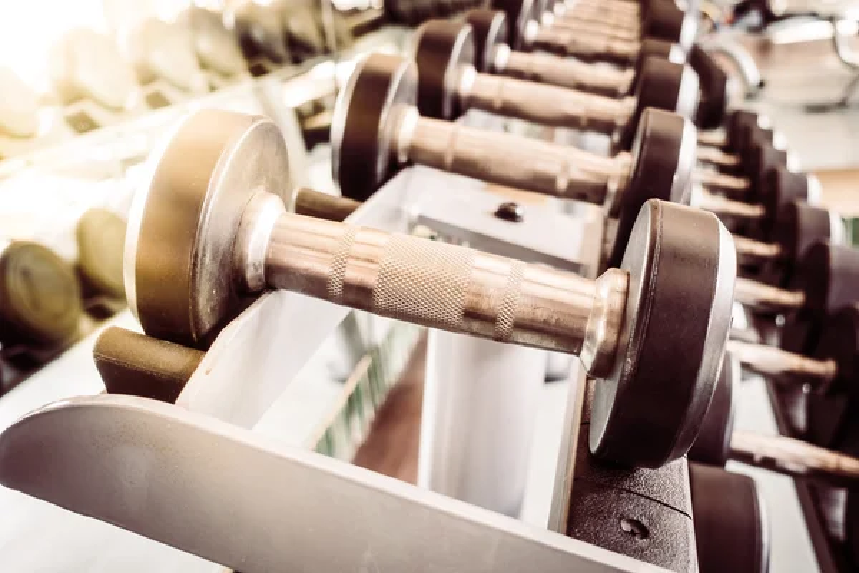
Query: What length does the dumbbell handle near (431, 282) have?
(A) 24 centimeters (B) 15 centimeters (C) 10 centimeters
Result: (B)
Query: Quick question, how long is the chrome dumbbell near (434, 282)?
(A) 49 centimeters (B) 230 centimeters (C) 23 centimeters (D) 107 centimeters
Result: (C)
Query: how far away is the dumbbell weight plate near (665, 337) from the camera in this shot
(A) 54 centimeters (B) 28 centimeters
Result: (B)
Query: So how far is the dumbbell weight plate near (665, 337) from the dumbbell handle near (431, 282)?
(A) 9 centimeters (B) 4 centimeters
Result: (A)
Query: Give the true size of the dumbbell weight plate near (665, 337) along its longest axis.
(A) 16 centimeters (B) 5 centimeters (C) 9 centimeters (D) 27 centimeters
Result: (C)
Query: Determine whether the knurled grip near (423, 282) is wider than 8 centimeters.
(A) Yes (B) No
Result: (B)
